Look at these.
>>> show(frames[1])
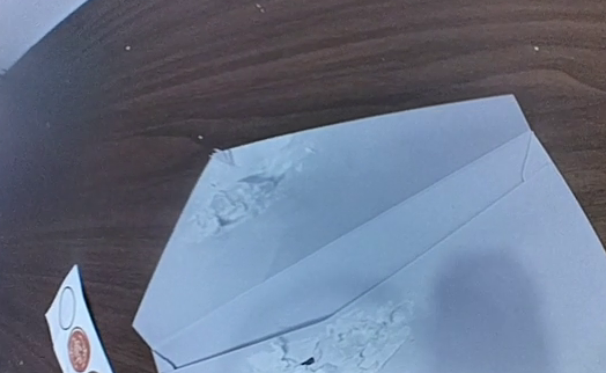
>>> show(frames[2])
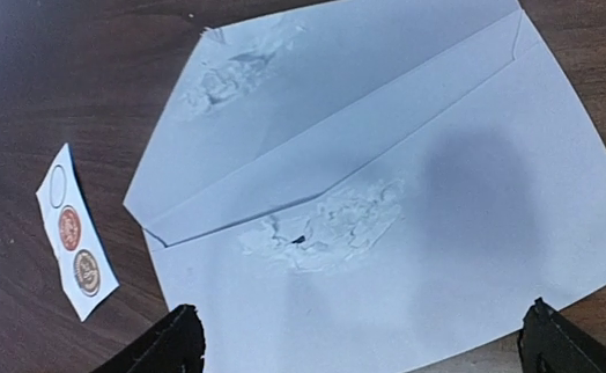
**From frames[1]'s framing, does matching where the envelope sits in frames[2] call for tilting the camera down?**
Yes.

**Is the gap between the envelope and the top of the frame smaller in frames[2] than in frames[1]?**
Yes.

